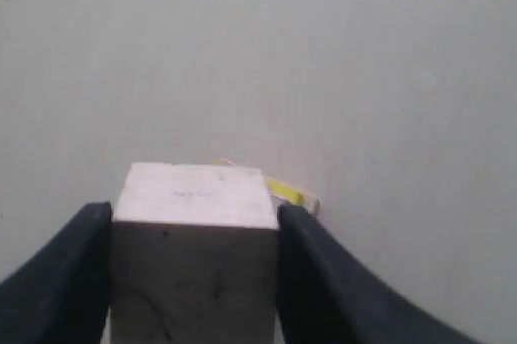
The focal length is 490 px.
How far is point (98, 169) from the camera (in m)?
0.491
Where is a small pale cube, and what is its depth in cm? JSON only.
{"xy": [194, 253], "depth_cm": 9.9}
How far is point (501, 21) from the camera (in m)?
0.428
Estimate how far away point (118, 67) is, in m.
0.510
